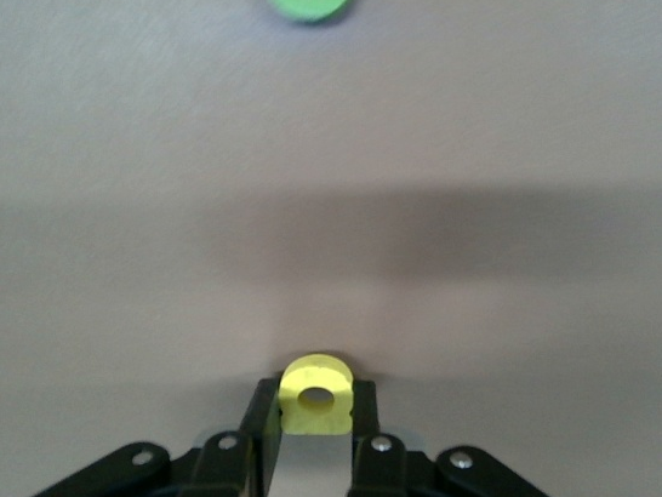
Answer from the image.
farther item, the point at 280,474 vs the point at 600,186 ... point at 280,474
the point at 388,257 camera depth (centimetres) ... 15.4
the point at 320,418 z-depth (centimetres) ... 15.3
camera range to the point at 338,279 (centimetres) ... 15.7
line length the point at 320,418 to the point at 338,279 (centimetres) ... 4.6
